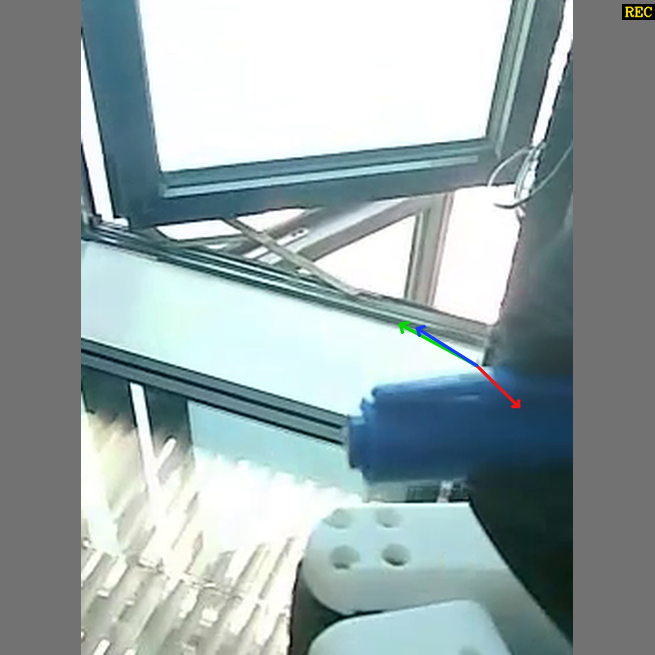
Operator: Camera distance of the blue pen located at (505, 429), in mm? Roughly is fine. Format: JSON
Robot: {"result_mm": 120}
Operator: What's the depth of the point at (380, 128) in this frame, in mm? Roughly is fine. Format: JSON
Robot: {"result_mm": 949}
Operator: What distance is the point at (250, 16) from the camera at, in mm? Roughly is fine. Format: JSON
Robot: {"result_mm": 830}
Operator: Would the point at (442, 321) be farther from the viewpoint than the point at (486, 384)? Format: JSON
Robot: {"result": true}
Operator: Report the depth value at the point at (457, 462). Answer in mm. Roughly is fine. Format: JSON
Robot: {"result_mm": 121}
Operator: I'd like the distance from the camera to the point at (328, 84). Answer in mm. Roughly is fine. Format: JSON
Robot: {"result_mm": 898}
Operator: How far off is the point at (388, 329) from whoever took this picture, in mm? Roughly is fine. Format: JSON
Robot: {"result_mm": 888}
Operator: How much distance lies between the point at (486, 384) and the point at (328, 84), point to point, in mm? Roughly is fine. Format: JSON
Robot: {"result_mm": 818}
